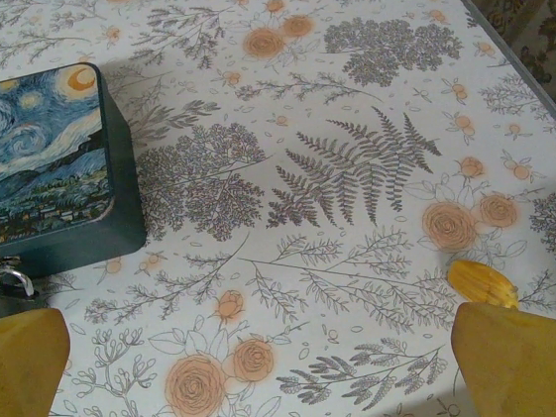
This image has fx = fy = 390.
If you want to line up with the starry-night tin at (25, 164), is it a left or a right move?
Answer: left
How far away along the pointing direction is the starry-night tin at (25, 164) from the gripper fingertips?
Answer: 15.8 centimetres
